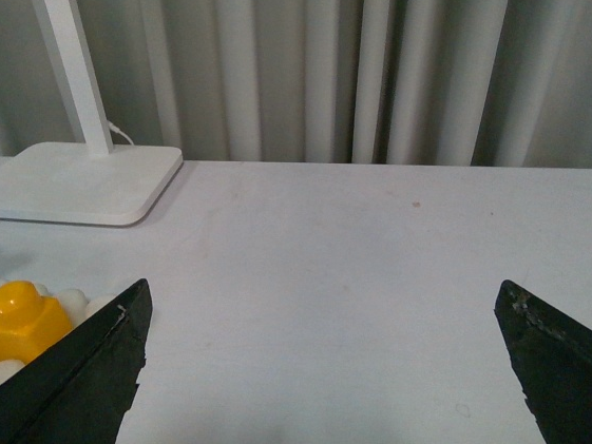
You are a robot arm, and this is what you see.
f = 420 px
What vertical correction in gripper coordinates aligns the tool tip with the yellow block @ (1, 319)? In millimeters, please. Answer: 109 mm down
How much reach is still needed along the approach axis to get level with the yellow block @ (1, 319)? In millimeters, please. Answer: 93 mm
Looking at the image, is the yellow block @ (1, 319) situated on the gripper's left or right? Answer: left
